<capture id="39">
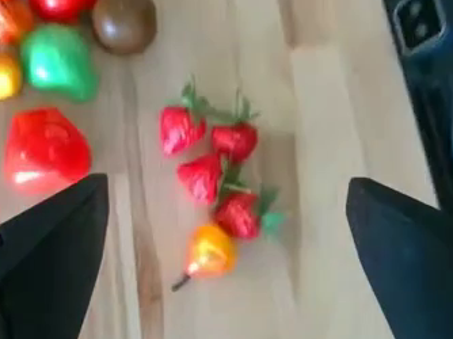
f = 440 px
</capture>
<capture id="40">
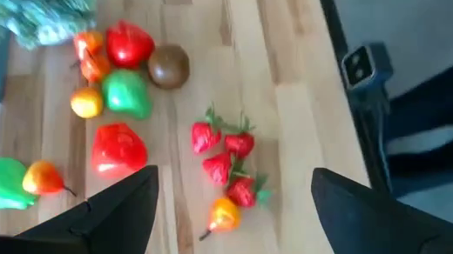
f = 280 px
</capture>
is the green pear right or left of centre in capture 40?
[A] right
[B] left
[B] left
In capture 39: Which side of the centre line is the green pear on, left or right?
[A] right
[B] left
[B] left
